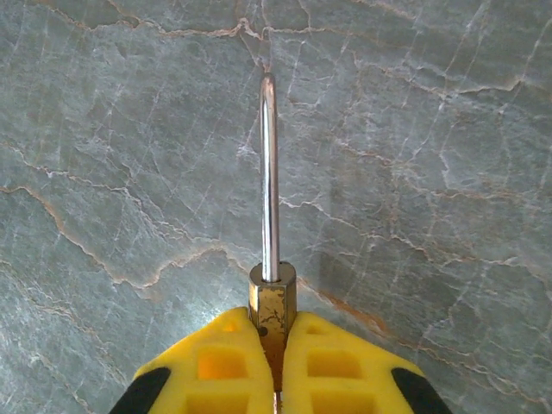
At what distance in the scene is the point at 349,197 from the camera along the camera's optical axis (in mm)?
125

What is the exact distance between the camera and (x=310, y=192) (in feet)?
0.426

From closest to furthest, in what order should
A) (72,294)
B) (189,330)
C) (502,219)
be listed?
(502,219) < (189,330) < (72,294)

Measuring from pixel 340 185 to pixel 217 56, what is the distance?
0.254 ft

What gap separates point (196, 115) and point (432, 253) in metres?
0.110

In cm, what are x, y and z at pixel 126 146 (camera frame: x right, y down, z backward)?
(-7.2, -2.7, -15.7)

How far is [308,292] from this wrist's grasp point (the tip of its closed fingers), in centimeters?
3.7

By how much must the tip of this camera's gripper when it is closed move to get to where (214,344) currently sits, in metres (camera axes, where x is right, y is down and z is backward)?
(-0.014, -0.005, 0.021)

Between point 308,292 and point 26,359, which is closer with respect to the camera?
point 308,292

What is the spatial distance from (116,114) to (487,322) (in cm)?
17.5

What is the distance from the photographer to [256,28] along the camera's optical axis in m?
0.140

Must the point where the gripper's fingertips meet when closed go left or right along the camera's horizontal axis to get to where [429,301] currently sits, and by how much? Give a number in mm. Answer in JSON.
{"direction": "right", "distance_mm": 51}

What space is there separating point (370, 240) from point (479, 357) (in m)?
0.051

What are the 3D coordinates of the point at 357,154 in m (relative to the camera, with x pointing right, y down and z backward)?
(0.029, -0.018, -0.125)

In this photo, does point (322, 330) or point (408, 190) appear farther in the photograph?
point (408, 190)

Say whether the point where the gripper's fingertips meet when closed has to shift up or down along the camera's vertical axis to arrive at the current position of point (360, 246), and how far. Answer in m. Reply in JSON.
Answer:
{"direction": "up", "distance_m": 0.020}

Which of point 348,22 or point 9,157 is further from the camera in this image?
point 9,157

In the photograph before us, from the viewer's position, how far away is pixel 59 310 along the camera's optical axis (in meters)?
0.165

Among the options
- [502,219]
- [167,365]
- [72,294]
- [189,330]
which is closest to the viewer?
[167,365]

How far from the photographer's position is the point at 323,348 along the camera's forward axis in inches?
2.82

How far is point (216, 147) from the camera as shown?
143mm

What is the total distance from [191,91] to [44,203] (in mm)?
98

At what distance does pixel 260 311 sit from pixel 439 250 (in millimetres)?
70

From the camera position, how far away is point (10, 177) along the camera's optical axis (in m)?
0.180

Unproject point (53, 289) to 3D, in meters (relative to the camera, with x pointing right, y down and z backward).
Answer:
(-0.113, 0.043, -0.167)

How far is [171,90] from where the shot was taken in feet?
0.497

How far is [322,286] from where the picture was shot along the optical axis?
0.127 m
